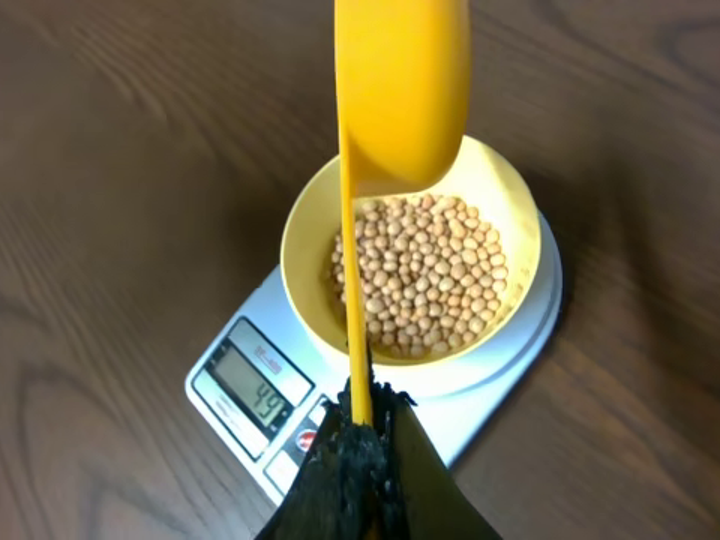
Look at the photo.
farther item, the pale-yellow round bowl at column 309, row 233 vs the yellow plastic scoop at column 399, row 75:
The pale-yellow round bowl
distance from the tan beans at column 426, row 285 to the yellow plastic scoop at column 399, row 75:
15.1 cm
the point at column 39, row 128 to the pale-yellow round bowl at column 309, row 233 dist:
37.7 cm
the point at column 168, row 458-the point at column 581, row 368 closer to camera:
The point at column 581, row 368
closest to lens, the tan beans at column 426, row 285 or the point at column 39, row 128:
The tan beans at column 426, row 285
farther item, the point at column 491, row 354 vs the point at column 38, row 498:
The point at column 38, row 498
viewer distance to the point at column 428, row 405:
24.7 cm
